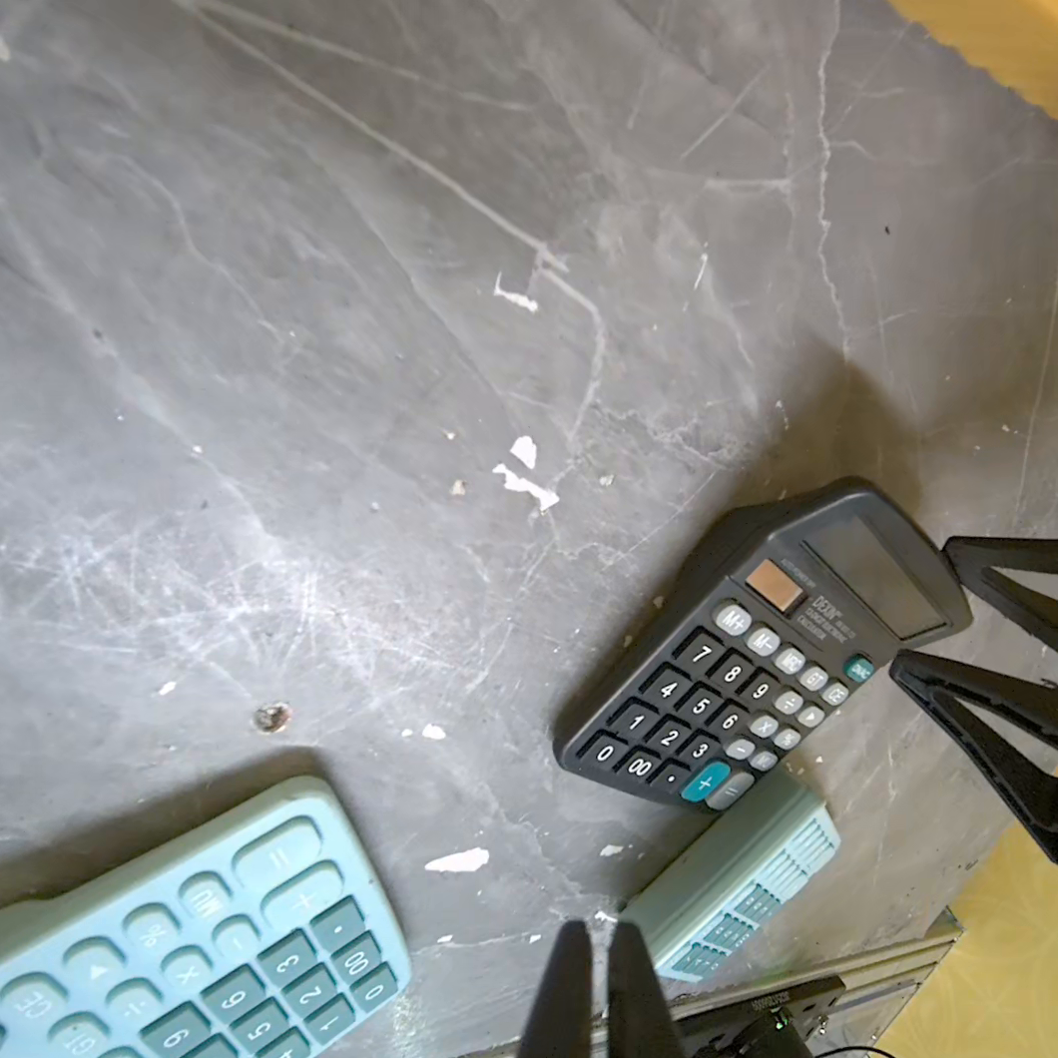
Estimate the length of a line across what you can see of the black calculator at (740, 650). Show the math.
True size ≈ 14.8 cm
Edges: (579, 773), (910, 521)
Apparent size = sqrt((910 - 579)^2 + (773 - 521)^2) = 416 px
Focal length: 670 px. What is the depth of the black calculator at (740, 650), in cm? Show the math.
Distance from the camera = focal length * true size / apparent size = 670 * 14.8 / 416 = 23.8 cm
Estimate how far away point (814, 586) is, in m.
0.243
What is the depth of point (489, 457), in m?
0.188
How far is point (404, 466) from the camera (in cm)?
17.8
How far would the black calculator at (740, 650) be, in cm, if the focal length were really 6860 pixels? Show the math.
Distance from the camera = focal length * true size / apparent size = 6860 * 14.8 / 416 = 244.1 cm
